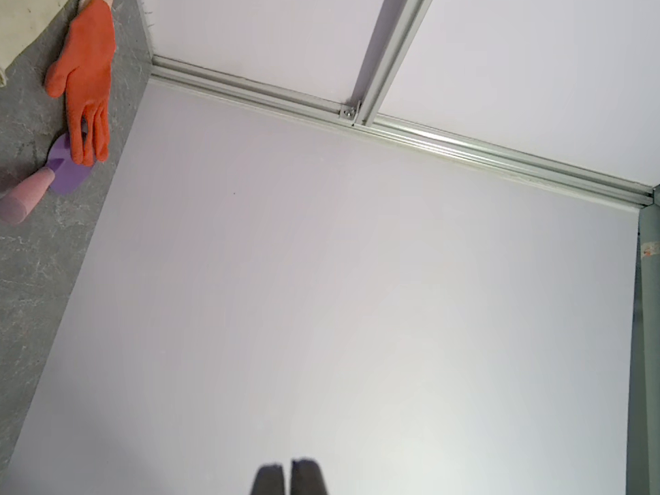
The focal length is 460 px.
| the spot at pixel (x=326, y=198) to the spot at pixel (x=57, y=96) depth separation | 386 millimeters |
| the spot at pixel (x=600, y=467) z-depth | 818 millimeters |
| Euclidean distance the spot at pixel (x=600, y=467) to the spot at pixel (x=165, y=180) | 848 millimeters |
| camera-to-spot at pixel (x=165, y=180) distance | 767 millimeters |
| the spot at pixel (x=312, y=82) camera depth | 818 millimeters |
